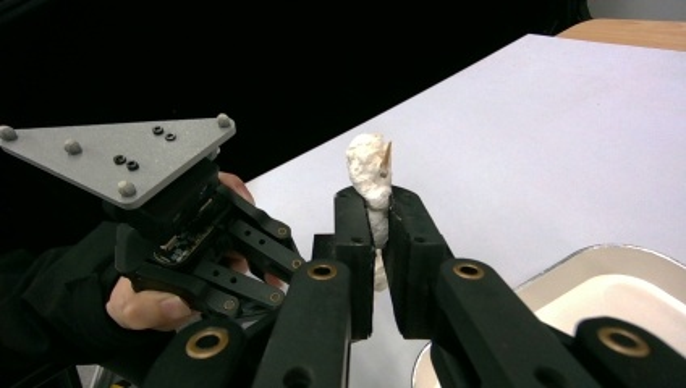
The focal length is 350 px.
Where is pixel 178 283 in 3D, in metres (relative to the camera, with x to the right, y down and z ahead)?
(-0.081, 0.045, 0.174)

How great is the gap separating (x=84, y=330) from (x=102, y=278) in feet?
0.125

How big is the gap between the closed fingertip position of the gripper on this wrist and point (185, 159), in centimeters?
8.8

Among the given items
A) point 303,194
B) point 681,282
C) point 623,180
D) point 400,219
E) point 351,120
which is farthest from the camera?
point 351,120

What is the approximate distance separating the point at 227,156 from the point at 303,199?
765mm

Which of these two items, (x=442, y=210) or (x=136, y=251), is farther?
(x=442, y=210)

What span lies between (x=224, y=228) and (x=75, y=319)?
12.6 cm

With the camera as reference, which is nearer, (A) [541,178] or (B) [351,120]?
(A) [541,178]

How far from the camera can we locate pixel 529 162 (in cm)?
30.0

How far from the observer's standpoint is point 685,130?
0.852ft

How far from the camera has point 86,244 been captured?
23.9 cm

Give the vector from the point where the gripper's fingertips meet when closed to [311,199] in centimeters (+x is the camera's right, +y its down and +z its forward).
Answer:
(-4.3, 0.0, 28.0)

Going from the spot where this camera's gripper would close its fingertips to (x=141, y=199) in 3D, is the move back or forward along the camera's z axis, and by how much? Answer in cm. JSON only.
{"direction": "forward", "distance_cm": 3.0}

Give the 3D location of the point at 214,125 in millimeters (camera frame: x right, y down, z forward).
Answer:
(-59, -31, 161)

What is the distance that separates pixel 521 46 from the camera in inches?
18.95

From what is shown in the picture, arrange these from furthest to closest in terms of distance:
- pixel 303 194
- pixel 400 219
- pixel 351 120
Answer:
pixel 351 120 > pixel 303 194 > pixel 400 219

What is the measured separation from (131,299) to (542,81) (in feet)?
1.421

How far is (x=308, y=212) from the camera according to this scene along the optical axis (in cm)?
37.5

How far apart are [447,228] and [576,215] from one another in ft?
0.290

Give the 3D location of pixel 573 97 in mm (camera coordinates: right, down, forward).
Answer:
(228, -94, 344)

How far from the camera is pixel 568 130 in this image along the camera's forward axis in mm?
310

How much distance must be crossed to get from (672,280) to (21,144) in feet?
1.005

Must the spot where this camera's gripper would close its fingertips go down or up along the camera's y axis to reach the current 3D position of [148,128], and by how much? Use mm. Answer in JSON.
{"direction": "up", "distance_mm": 36}

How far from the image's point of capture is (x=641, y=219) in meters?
0.220

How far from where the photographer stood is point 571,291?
0.660ft

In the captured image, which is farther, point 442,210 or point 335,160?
point 335,160

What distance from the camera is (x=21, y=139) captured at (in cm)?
14.3
